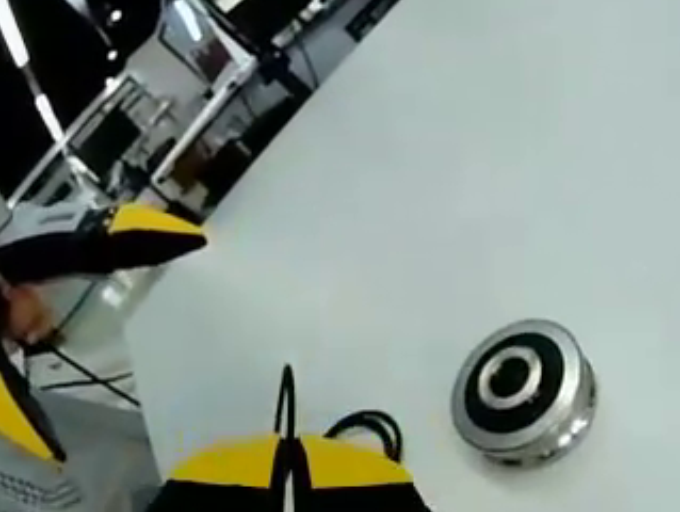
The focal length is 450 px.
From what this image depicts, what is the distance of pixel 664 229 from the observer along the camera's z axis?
0.130 meters

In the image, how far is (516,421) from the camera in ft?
0.367

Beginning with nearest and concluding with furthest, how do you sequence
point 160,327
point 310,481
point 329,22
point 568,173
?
point 310,481 < point 568,173 < point 160,327 < point 329,22

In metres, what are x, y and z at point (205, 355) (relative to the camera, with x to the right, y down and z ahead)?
(-0.101, 0.077, 0.329)

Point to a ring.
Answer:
(521, 393)

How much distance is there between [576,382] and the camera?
0.107m

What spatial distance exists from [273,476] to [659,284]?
12.7cm

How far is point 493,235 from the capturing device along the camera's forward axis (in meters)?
0.198

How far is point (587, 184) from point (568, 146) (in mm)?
33

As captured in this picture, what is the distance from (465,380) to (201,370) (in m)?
0.235

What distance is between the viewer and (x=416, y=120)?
350 millimetres

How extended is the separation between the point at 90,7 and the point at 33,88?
374.3 centimetres

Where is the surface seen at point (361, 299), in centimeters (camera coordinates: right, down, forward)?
(1.1, 2.3, 24.0)

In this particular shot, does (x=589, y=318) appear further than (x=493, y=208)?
No

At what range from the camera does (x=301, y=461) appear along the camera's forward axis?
9.2cm

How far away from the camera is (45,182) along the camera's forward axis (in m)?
3.908

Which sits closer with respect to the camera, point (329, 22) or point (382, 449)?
point (382, 449)

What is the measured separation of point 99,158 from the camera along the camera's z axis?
128.83 inches
